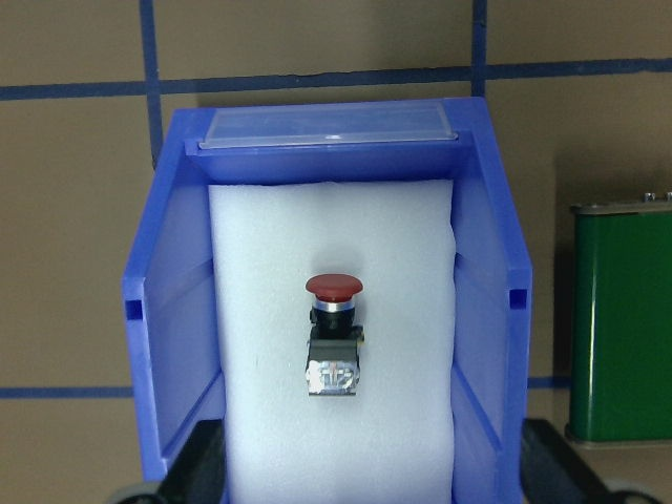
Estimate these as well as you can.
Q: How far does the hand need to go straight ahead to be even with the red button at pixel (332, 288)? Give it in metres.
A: 0.158 m
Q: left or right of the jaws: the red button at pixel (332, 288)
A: left
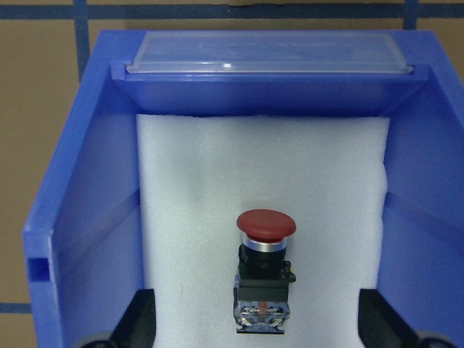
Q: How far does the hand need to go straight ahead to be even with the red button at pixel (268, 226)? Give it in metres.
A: 0.051 m
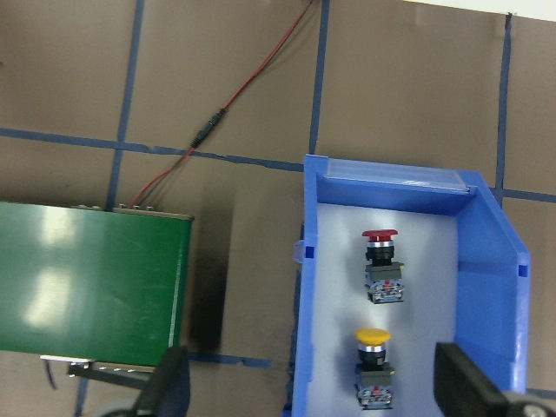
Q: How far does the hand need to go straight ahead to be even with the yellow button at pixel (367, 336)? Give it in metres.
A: 0.256 m
